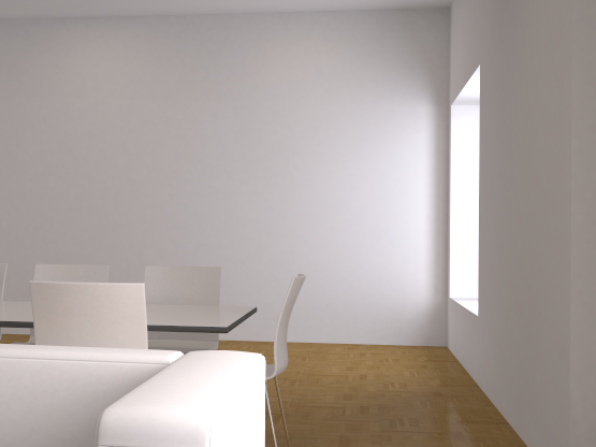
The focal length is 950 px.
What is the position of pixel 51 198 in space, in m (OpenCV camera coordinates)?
(-2.72, -0.28, 10.29)

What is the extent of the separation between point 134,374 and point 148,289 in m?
3.72

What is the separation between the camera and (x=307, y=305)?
33.1ft

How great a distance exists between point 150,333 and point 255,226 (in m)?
4.51

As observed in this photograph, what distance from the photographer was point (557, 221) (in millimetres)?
4541

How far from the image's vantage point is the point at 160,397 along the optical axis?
1.53 m

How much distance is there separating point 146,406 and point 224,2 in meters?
8.67

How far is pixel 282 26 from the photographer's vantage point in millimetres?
10160

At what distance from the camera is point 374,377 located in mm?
7680

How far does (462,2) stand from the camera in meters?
8.82

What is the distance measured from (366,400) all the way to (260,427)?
15.2 feet

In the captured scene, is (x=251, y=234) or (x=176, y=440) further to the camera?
(x=251, y=234)

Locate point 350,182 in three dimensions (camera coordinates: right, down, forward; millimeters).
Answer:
(544, -433, 10085)

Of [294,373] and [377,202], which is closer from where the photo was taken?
[294,373]

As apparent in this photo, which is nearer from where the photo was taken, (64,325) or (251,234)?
(64,325)

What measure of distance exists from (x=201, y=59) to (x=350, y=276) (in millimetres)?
2813

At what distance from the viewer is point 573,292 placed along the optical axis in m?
4.26

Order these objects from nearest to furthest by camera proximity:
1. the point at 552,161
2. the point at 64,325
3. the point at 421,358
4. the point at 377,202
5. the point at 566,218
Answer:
the point at 64,325 → the point at 566,218 → the point at 552,161 → the point at 421,358 → the point at 377,202

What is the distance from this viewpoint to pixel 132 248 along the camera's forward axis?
1022 centimetres

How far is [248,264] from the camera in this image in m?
10.1

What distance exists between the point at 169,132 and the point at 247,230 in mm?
1359

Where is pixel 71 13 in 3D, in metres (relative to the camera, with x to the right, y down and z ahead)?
(-2.44, -2.27, 10.10)

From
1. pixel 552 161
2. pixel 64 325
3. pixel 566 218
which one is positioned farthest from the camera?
pixel 552 161
